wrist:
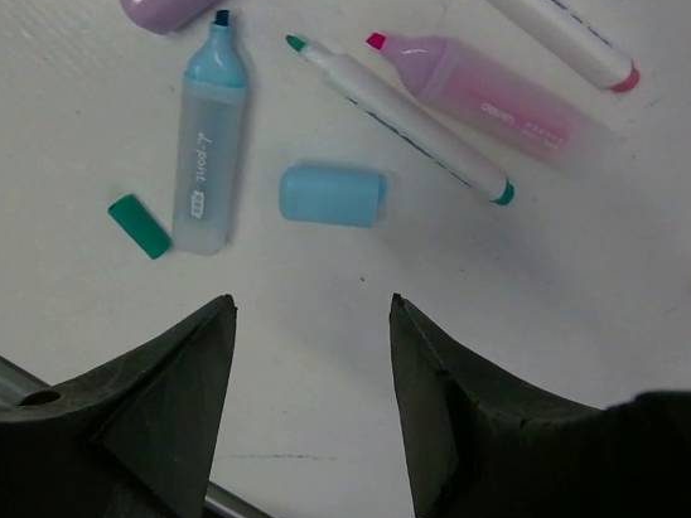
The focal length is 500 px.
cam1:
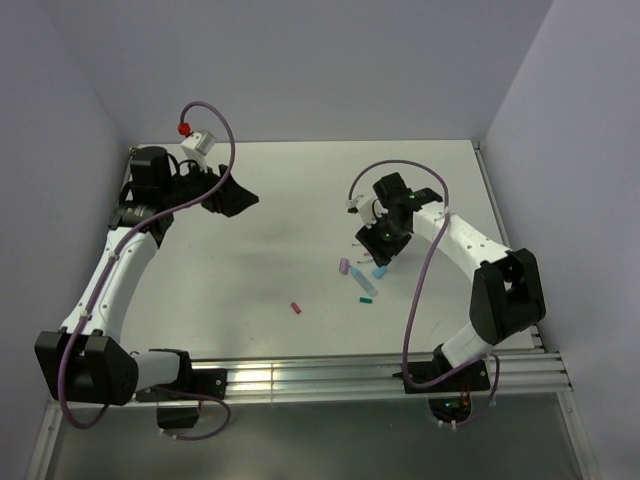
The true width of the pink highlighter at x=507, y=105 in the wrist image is 24 mm.
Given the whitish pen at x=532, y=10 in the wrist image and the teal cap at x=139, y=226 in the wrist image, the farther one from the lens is the teal cap.
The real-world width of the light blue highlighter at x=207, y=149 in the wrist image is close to 25 mm.
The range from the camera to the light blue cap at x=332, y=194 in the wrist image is 202 mm.
